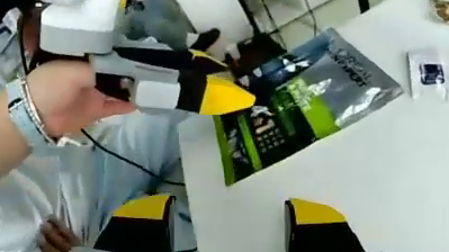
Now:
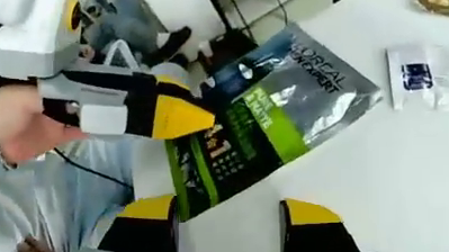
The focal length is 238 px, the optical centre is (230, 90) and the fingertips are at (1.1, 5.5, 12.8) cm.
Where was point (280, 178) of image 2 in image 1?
[316, 151]
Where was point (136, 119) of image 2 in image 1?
[187, 96]
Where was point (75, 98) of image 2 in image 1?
[130, 74]
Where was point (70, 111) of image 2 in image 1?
[123, 86]
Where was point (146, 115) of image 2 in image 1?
[195, 93]
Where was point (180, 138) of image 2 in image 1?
[226, 115]
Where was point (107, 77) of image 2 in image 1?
[162, 55]
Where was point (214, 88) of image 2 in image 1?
[260, 77]
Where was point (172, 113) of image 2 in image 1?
[220, 92]
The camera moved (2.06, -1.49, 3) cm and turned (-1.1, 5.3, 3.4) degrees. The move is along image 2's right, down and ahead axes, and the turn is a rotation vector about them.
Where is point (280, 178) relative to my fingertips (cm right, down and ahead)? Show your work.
Match in image 1: (316, 151)
Lens distortion: small
Without the rotation = (316, 151) rotated by (1.1, -5.3, -3.4) degrees = (295, 140)
Disparity in y = 140 - 178 = -38 px
Pixels from centre = 140 - 90 = 50 px
Depth = (focal length * move down - pixels from centre * move ahead) / disparity = (238 * (-1.49) - 50 * 3) / (-38) = (-354.62 - 150) / (-38) = -504.62 / (-38) = 13.3 cm
Right of the camera ≈ 3.0 cm
Down from the camera ≈ 5.3 cm
Offset = (right, down, depth) - fingertips = (3.0, 5.3, 13.3) - (1.1, 5.5, 12.8) = (1.9, -0.2, 0.5) cm
If I closed now, would that point be between the fingertips? maybe
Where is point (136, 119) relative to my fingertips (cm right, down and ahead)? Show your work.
Match in image 1: (187, 96)
Lens distortion: too large to triangulate
Depth by eye ≈ 16.0 cm
Right of the camera ≈ -6.7 cm
Down from the camera ≈ 2.1 cm
Offset = (right, down, depth) - fingertips = (-6.7, 2.1, 16.0) - (1.1, 5.5, 12.8) = (-7.8, -3.4, 3.2) cm
If I closed now, would that point be between the fingertips? no
